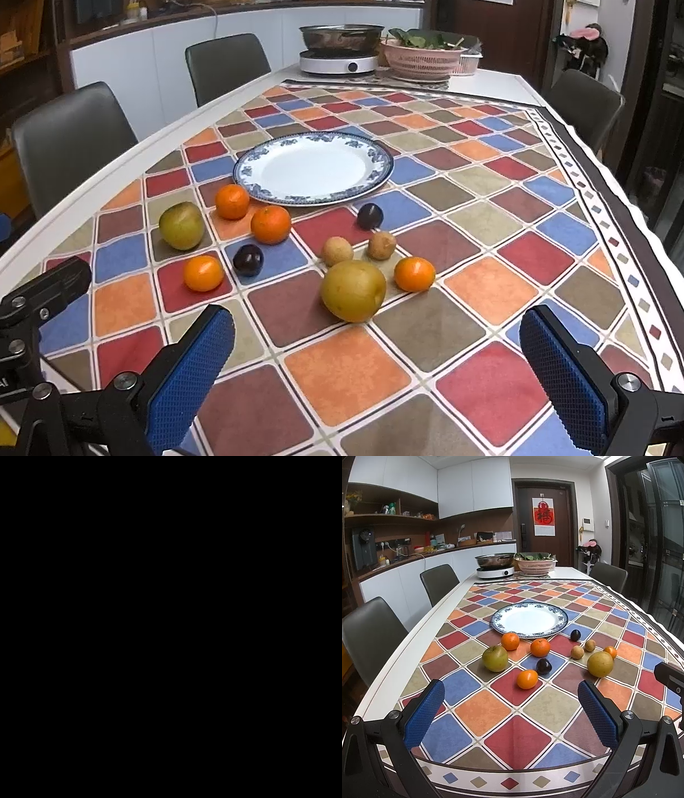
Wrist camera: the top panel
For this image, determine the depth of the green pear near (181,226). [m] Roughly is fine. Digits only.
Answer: 0.30
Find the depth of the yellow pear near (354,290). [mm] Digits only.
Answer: 238
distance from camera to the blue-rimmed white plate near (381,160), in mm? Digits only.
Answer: 476
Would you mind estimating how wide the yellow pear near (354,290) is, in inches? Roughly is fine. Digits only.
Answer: 2
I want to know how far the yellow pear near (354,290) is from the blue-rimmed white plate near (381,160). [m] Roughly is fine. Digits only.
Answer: 0.27
